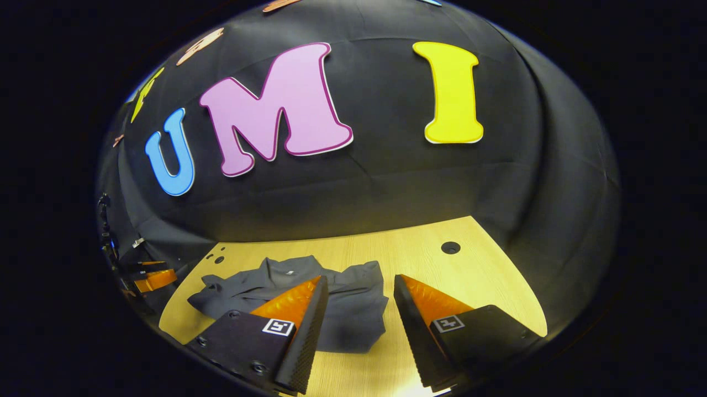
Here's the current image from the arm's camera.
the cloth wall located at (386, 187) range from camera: 43 centimeters
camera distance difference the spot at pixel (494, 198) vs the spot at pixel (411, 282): 31 centimeters
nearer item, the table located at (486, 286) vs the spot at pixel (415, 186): The table located at (486, 286)
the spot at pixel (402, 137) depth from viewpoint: 35 centimeters
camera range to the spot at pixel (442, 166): 39 centimeters
